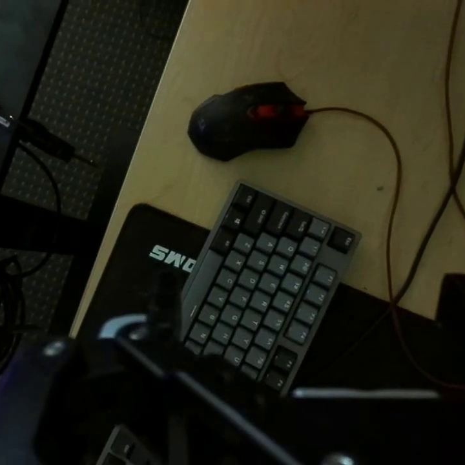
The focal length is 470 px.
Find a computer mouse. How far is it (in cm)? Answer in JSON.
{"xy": [252, 118], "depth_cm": 45.9}
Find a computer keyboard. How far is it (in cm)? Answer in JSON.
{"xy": [274, 257], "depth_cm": 44.8}
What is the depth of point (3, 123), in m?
0.52
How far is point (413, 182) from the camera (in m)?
0.47
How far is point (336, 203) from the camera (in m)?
0.48
